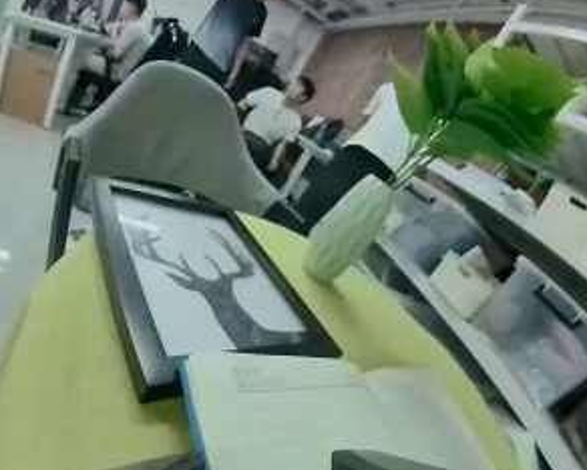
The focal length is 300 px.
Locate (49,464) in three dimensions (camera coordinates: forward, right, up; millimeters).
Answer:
(65, -85, -77)

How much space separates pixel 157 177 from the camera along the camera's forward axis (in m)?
0.710

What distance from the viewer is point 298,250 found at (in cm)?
39.6

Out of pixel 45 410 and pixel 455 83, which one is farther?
pixel 455 83

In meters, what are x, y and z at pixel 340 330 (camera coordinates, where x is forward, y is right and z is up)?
(0.278, 0.046, -0.090)

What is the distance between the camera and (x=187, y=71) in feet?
2.211

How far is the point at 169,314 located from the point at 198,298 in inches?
1.17

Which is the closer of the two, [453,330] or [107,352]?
[107,352]

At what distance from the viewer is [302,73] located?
5.179 meters

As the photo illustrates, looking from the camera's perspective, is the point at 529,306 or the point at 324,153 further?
the point at 324,153

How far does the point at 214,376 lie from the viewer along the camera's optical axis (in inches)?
4.82

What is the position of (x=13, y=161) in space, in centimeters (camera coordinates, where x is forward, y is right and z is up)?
(132.5, -154.2, 50.1)

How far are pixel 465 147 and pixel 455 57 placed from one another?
7.7cm

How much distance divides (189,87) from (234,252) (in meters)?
0.584

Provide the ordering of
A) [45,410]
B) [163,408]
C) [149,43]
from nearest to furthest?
[45,410] → [163,408] → [149,43]

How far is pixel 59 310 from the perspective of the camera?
122mm

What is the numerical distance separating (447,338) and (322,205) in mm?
892

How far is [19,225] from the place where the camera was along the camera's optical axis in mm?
967

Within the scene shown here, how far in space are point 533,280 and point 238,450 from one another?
3.531 ft

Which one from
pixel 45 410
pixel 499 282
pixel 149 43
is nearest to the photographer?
pixel 45 410

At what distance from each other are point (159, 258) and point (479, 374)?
3.758 feet

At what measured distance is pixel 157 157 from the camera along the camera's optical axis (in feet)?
2.258

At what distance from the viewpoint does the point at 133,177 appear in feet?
2.188
